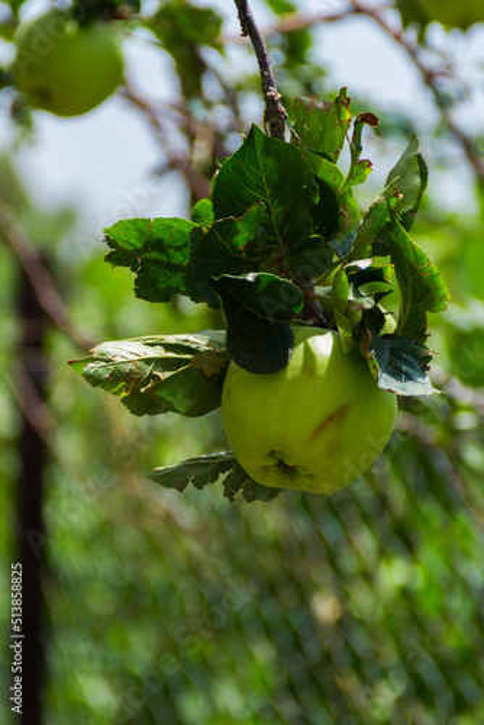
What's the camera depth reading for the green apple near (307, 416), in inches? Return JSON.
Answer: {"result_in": 18.5}
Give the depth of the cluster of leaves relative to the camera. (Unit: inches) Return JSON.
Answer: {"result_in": 19.2}
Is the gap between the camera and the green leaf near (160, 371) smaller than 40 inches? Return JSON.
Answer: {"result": true}
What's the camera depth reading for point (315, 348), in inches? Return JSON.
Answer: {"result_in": 18.6}
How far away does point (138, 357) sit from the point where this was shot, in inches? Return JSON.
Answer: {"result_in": 19.2}
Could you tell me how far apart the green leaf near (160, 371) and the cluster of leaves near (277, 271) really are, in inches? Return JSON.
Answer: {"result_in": 2.5}
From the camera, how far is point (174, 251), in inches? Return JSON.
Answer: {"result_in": 19.2}
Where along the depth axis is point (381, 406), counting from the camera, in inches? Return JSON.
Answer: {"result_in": 19.1}
